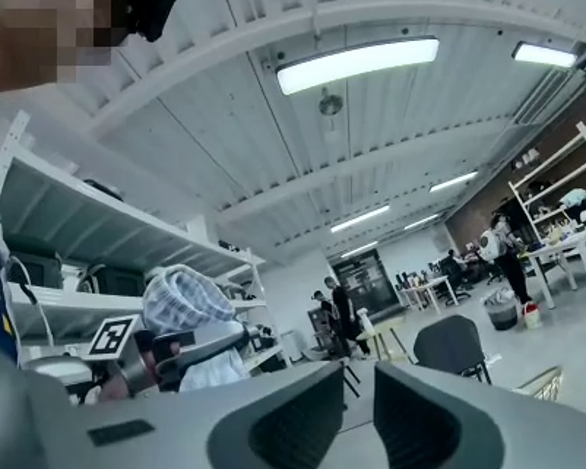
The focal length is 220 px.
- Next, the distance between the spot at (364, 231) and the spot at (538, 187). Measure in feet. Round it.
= 13
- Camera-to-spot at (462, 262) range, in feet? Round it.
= 14
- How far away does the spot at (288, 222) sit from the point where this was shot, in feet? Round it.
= 15
